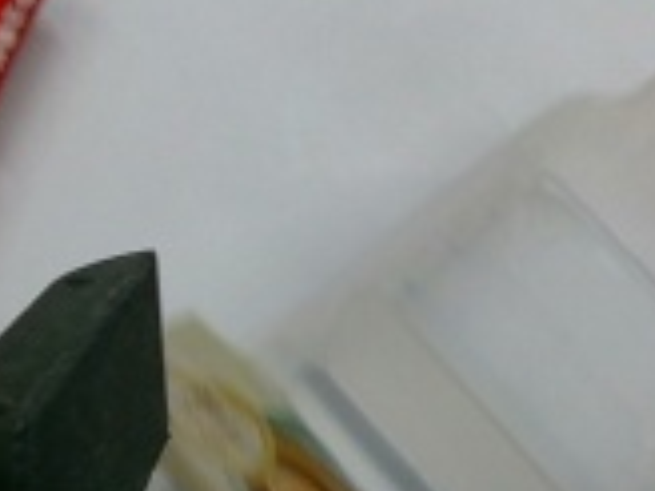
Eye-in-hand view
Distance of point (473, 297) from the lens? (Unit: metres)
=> ~0.323 m.
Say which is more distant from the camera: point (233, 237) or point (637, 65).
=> Point (637, 65).
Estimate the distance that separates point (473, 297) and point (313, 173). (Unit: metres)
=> ~0.076 m.
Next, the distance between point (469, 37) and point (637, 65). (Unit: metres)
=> ~0.083 m.
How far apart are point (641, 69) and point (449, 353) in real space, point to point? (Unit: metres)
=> ~0.176 m.
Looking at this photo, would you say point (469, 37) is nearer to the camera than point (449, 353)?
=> No.
